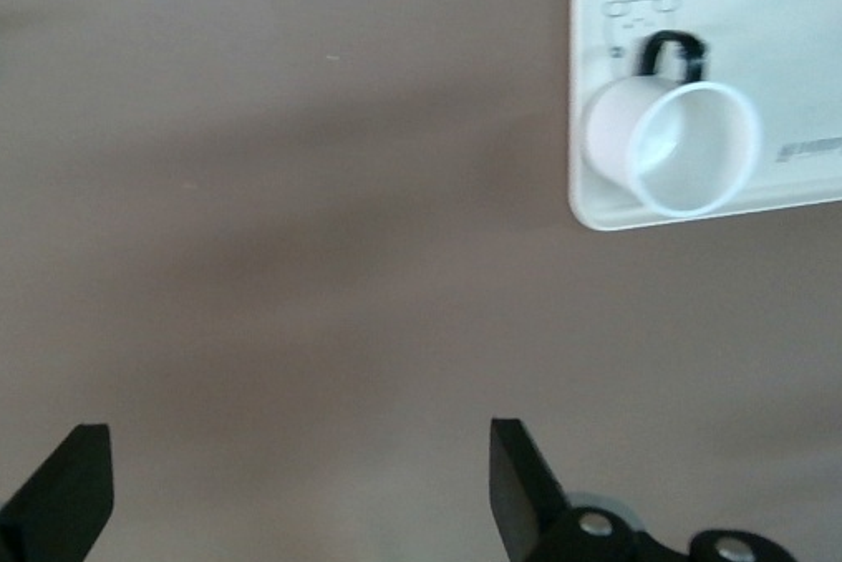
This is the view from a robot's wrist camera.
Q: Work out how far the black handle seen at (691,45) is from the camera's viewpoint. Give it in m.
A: 0.475 meters.
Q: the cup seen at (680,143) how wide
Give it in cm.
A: 11.3 centimeters.
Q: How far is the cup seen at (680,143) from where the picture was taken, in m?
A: 0.523 meters.
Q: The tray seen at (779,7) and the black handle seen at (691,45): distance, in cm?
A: 9.9 centimeters.
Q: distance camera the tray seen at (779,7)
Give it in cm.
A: 50.5 centimeters.
